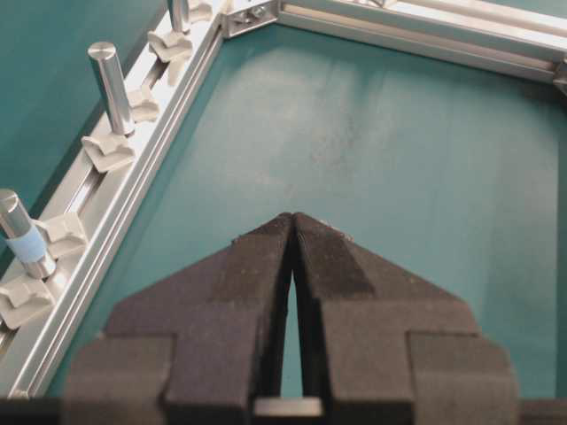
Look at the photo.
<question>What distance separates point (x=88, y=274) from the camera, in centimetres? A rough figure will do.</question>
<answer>26 centimetres.</answer>
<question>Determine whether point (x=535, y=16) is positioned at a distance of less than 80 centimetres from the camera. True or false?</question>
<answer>True.</answer>
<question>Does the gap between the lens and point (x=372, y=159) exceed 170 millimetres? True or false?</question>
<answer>True.</answer>
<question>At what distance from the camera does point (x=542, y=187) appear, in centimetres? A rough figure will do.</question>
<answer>31 centimetres.</answer>
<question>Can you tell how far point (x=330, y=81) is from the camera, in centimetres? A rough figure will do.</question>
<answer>35 centimetres.</answer>
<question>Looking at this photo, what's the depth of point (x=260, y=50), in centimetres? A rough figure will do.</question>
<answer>36 centimetres.</answer>
